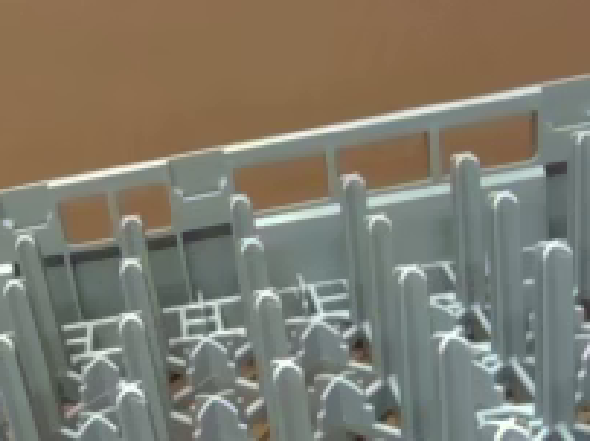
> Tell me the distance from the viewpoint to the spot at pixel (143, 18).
Its depth is about 55.7 cm.
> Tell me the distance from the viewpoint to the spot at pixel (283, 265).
Its depth is about 51.0 cm.
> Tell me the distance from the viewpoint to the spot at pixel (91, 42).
Its depth is about 55.7 cm.
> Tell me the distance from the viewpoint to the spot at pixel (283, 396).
Its depth is about 31.4 cm.
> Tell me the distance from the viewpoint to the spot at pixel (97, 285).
Its depth is about 51.4 cm.
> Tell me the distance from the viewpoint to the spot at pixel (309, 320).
Its depth is about 50.5 cm.
